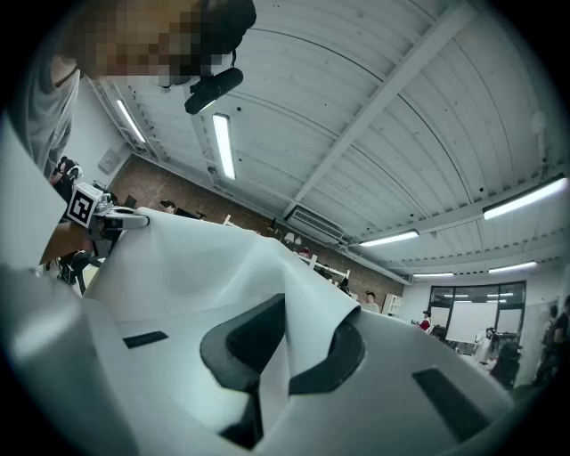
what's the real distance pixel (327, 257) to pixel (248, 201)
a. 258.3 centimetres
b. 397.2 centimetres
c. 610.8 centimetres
a
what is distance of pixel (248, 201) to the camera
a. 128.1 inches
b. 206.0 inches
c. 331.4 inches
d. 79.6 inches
a
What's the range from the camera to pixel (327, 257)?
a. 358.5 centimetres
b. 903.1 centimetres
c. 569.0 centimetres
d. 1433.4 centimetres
a
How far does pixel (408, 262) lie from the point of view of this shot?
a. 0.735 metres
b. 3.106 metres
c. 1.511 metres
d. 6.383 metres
b
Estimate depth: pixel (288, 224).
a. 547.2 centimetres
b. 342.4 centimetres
b
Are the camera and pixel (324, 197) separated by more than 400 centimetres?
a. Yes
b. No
b
